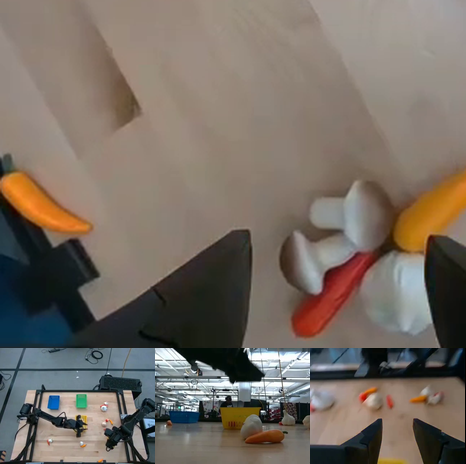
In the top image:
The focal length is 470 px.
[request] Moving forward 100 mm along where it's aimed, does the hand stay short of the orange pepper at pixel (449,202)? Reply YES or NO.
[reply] NO
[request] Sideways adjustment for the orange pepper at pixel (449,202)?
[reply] right: 48 mm
